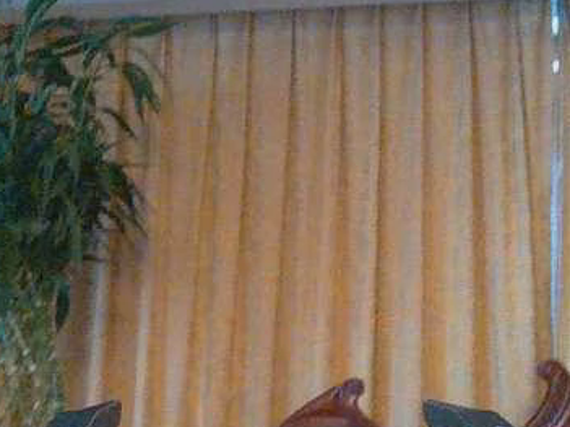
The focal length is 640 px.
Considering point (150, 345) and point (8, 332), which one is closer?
point (8, 332)

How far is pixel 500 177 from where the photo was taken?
8.106ft

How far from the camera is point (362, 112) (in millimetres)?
2589

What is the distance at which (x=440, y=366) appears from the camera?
7.811 feet

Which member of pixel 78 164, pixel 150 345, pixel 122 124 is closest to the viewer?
pixel 78 164

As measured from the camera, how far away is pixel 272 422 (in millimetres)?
2385

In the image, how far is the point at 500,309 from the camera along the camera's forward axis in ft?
7.754

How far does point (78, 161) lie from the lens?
1792 mm

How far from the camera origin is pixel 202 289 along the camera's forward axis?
253.0cm

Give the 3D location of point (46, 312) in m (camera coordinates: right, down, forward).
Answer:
(-0.742, 0.308, 1.923)

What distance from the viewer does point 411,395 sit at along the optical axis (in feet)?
7.676

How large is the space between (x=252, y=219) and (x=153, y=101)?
62.7 centimetres

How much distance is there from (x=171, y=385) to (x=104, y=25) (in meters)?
1.531

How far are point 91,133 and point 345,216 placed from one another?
1.005m

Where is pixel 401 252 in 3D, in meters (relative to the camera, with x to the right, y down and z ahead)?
(0.440, 0.152, 2.460)

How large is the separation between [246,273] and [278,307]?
0.187 meters

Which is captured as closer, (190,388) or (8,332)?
(8,332)
